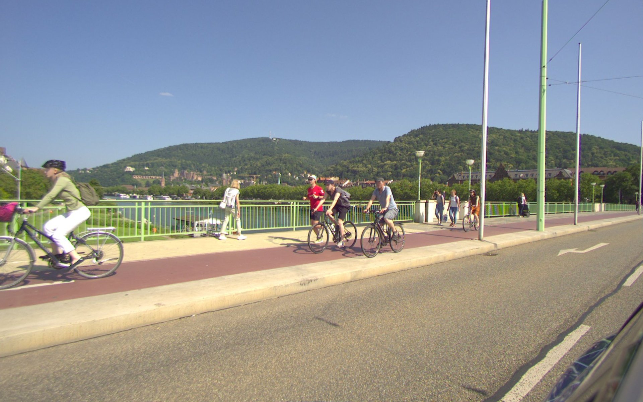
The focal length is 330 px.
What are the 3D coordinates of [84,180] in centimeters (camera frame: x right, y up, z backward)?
(-349, 25, -497)

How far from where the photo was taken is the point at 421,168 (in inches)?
657

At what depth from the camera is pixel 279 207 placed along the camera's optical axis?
11429 millimetres

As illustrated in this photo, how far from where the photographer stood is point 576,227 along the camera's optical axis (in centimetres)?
1606

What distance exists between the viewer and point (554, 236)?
13.7 m

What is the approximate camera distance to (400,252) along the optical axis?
812 cm

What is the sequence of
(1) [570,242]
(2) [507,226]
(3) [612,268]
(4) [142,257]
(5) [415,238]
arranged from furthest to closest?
1. (2) [507,226]
2. (1) [570,242]
3. (5) [415,238]
4. (3) [612,268]
5. (4) [142,257]

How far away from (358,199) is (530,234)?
6.63 m

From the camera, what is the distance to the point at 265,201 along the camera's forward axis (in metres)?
11.0

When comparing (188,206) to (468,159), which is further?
(468,159)

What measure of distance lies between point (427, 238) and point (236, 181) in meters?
6.28

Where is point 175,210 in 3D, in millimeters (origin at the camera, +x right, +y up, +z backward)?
(-3865, -358, -9060)

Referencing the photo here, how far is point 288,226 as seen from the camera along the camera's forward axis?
11649mm

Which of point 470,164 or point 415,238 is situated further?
point 470,164

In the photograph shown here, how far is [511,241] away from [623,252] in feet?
9.39

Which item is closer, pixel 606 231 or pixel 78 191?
pixel 78 191

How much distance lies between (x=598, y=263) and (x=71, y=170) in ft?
36.5

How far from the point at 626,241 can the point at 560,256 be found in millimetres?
6091

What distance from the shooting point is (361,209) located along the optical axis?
14.0 m

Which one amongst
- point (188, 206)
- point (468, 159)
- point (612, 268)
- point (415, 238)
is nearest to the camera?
point (612, 268)

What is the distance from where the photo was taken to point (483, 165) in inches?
429

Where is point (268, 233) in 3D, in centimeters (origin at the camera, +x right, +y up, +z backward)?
(-156, -114, -1066)

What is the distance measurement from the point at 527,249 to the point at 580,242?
3335 mm
